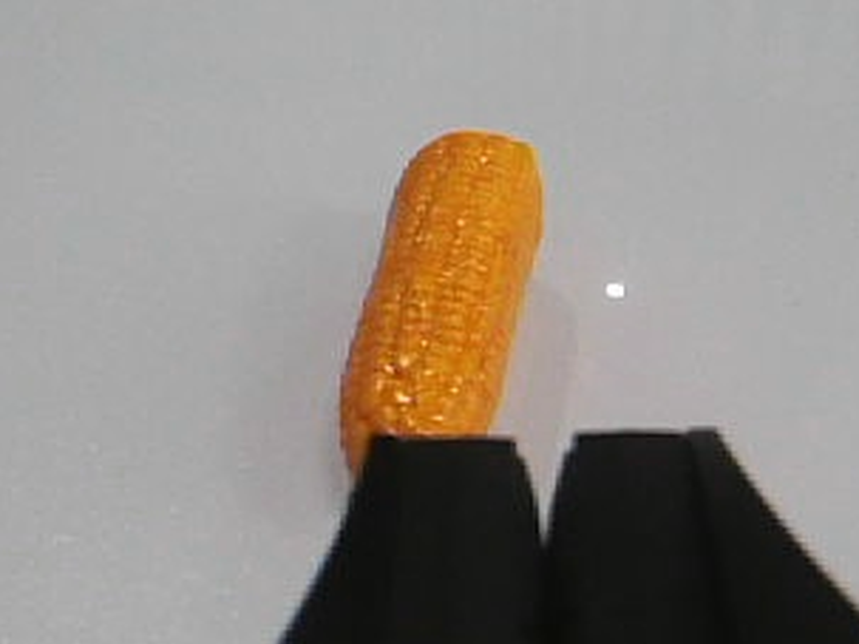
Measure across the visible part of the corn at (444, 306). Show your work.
True size ≈ 3.9 cm
Endpoints: (370, 289), (516, 324)
Size in the image = sqrt((516 - 370)^2 + (324 - 289)^2) = 150 px
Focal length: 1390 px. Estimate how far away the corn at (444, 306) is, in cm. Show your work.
Depth = focal length * true size / size in the image = 1390 * 3.9 / 150 = 36.1 cm
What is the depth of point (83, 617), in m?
0.309
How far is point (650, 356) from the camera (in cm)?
39.9
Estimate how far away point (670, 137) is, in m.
0.509
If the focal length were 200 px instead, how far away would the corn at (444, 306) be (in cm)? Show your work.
Depth = focal length * true size / size in the image = 200 * 3.9 / 150 = 5.2 cm
